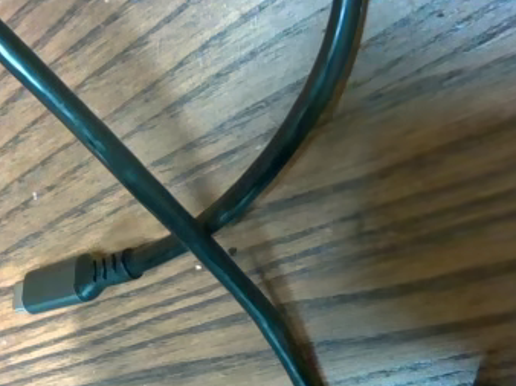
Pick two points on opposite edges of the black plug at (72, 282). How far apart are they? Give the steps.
Real size ~ 1.0 cm
Endpoints: (67, 260), (78, 303)
Size in pixels = sqrt((78 - 67)**2 + (303 - 260)**2) = 44 px
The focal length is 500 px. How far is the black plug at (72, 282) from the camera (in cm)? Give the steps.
Distance = focal length * real size / size in pixels = 500 * 1.0 / 44 = 11.4 cm
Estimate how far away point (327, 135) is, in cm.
9.5
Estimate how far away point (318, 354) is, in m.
0.107
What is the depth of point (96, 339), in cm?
12.9
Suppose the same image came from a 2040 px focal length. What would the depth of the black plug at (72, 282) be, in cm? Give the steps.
Distance = focal length * real size / size in pixels = 2040 * 1.0 / 44 = 46.4 cm
